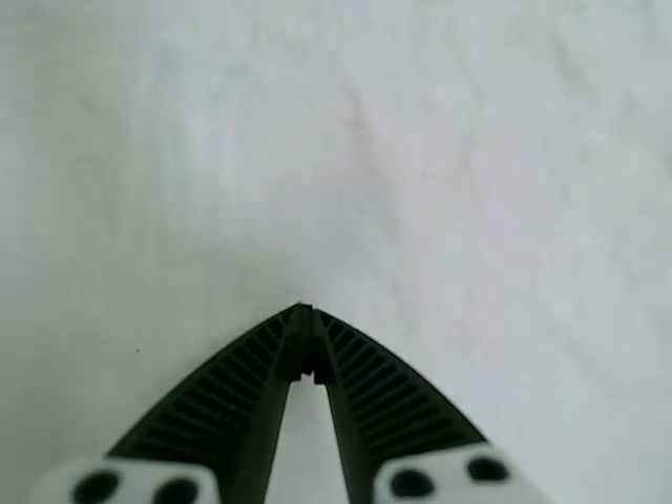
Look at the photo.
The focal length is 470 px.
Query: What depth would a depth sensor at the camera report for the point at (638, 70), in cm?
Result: 12.0 centimetres
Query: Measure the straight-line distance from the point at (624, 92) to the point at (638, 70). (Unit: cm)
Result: 0.6 centimetres
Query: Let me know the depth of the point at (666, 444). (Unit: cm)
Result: 12.6 centimetres
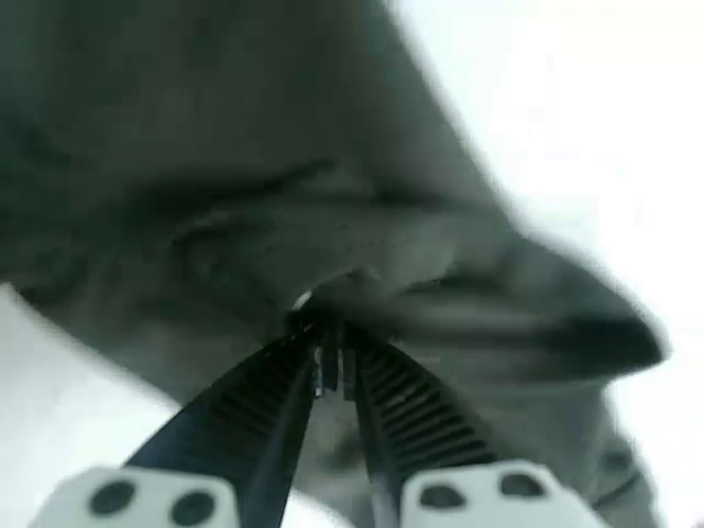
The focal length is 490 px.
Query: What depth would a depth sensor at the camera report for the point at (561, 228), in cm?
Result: 14.7 centimetres
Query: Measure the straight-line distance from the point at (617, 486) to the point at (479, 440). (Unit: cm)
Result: 11.0 centimetres
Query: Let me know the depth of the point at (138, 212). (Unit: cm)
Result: 13.5 centimetres
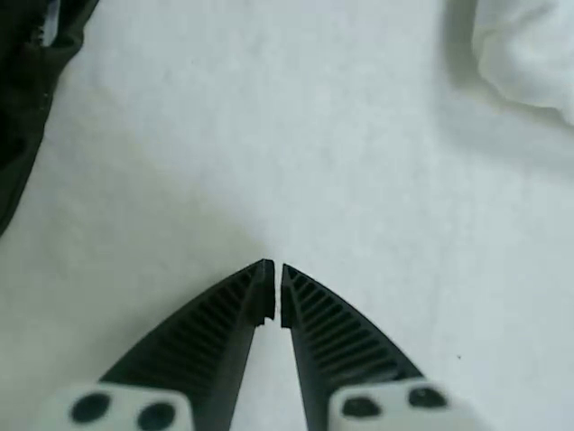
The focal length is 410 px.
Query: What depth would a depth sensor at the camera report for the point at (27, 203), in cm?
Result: 12.3 centimetres
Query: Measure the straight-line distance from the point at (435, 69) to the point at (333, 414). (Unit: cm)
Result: 11.8 centimetres
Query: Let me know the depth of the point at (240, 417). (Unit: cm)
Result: 12.7 centimetres
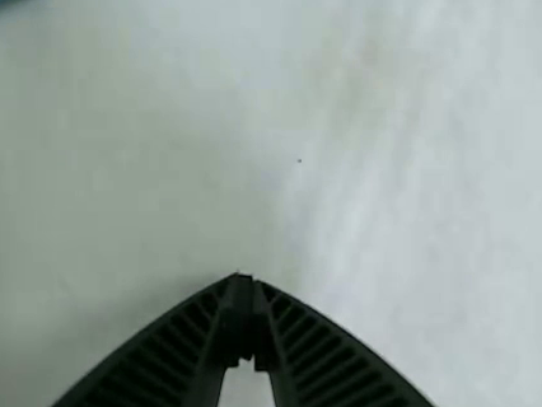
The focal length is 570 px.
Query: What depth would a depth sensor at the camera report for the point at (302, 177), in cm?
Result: 12.9 centimetres
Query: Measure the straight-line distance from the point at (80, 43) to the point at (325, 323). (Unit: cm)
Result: 8.4 centimetres
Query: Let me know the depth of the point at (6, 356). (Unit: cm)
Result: 14.4 centimetres
